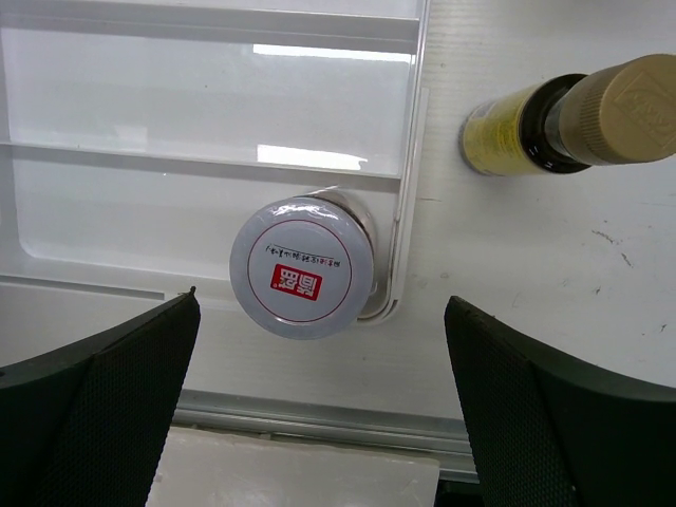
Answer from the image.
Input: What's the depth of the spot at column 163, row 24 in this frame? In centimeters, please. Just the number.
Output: 24.7
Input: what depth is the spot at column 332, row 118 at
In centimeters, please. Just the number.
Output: 25.2
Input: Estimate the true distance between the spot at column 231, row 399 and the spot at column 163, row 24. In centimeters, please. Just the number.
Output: 25.7
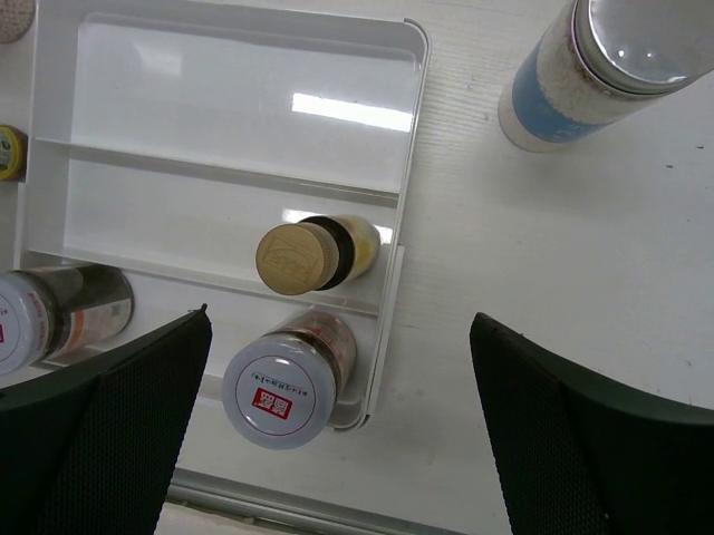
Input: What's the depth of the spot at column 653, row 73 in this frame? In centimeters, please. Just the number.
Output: 15.4
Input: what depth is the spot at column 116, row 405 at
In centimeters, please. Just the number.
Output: 9.2
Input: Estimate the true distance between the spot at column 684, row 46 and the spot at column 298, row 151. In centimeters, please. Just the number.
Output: 22.6
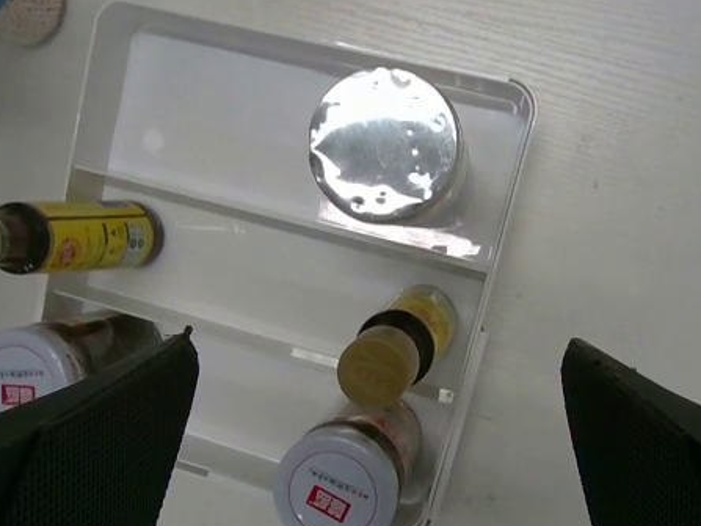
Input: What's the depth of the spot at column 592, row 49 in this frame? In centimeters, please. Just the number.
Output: 35.2
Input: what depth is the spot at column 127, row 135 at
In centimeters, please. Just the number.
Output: 41.7
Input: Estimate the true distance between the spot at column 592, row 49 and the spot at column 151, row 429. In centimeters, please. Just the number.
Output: 33.0
